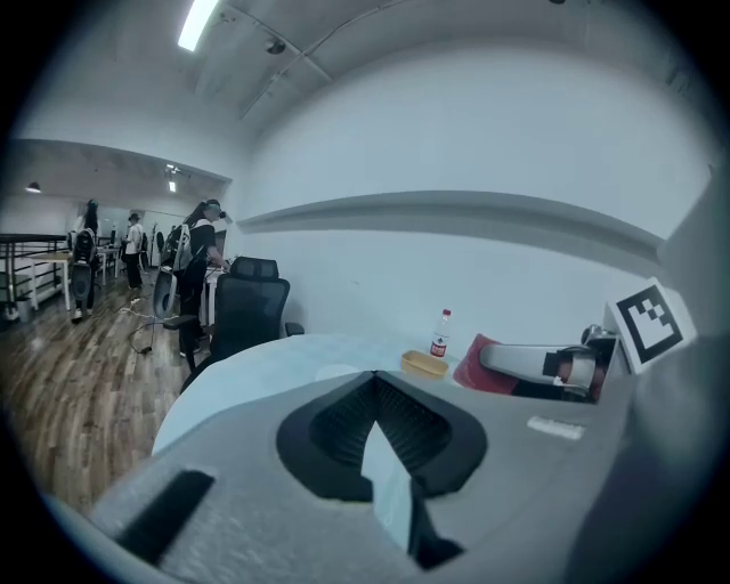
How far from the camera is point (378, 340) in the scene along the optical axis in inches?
32.98

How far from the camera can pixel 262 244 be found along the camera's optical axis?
5.908 feet

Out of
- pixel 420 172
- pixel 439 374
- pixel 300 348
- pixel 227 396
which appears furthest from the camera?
pixel 420 172

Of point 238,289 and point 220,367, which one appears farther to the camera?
point 238,289

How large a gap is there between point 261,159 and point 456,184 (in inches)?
96.79

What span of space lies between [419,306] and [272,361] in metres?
0.716

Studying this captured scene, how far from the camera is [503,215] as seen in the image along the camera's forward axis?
659mm

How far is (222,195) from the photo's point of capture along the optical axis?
2157mm

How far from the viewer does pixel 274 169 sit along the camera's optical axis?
1487 mm

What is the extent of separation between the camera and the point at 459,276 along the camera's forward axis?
0.783 m

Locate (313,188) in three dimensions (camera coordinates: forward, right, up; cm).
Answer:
(111.5, -40.1, 73.9)

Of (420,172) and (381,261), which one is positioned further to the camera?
(381,261)

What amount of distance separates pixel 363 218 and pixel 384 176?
317mm

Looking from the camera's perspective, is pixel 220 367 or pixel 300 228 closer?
pixel 220 367

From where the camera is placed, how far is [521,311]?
626 mm

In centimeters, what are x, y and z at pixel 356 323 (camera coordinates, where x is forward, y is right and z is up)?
(109.8, -7.7, -21.4)

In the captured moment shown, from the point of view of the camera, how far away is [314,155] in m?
1.139

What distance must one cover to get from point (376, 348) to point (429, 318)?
1.047 ft

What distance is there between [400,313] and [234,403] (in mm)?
821

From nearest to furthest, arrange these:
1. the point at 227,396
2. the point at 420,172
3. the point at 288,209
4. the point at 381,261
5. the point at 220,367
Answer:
the point at 227,396
the point at 220,367
the point at 420,172
the point at 381,261
the point at 288,209

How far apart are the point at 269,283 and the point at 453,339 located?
48.61 inches

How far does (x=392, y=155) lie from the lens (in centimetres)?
79.0

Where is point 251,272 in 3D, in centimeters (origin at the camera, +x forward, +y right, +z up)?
(111.7, -85.4, 13.4)
